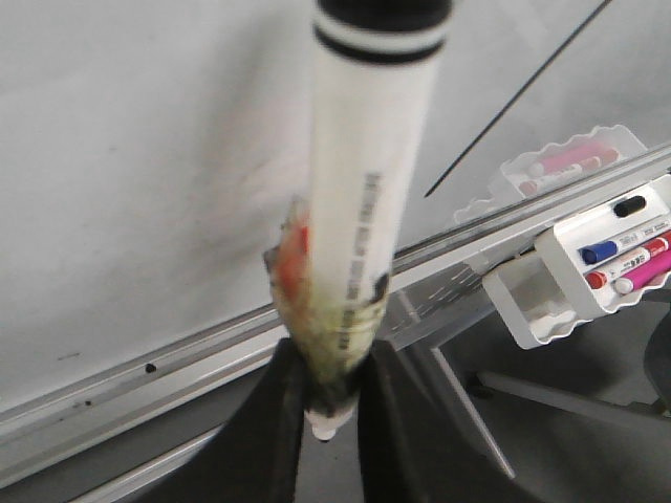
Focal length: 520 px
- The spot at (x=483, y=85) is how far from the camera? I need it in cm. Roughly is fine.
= 12
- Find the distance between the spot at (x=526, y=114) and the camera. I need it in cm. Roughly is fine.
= 15
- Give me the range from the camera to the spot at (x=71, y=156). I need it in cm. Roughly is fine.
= 8
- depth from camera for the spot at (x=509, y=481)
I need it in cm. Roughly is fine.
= 7
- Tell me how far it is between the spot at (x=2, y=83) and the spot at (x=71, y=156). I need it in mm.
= 17
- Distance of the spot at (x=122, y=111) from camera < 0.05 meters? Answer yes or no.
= No.
